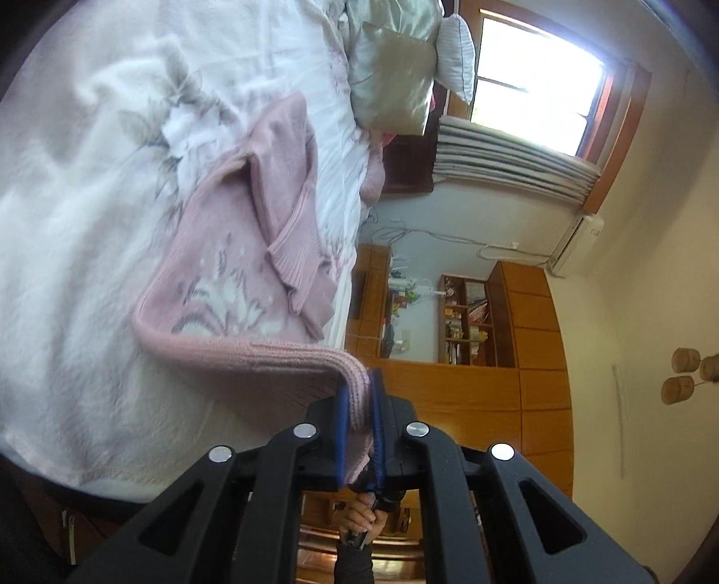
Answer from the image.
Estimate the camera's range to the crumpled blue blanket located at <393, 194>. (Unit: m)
This image doesn't seem to have a crumpled blue blanket in it.

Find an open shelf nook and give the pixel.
<463, 323>

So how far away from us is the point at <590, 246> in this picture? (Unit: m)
2.08 m

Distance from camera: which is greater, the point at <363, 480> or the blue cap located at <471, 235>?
I don't see any blue cap in this image.

